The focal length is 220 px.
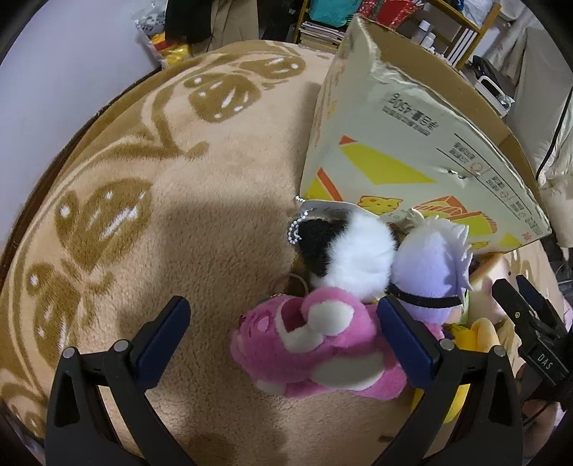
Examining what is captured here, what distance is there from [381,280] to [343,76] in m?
0.117

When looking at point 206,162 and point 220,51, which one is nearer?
point 206,162

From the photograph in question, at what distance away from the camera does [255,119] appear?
0.635ft

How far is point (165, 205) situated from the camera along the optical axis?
0.145 metres

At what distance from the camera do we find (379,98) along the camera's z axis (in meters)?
0.068

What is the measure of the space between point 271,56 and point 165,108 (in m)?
0.208

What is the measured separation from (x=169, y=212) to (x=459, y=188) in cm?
19.1

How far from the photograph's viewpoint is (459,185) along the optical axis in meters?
0.096

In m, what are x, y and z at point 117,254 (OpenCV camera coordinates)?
(-0.120, 0.015, 0.126)

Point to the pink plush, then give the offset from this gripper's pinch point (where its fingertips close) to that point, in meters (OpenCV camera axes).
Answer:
(315, 347), offset (0.014, 0.014, -0.046)

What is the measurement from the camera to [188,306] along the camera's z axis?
10.0 centimetres

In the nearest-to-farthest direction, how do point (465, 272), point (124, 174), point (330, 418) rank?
point (465, 272) → point (330, 418) → point (124, 174)

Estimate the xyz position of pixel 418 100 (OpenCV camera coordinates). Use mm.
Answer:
(52, -51, 62)

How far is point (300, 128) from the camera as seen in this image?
19.7 cm

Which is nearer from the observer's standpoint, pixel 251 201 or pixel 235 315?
pixel 235 315

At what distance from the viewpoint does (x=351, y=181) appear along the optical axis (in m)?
0.123

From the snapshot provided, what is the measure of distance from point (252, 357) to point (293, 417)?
0.070m

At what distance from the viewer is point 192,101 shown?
19.8cm
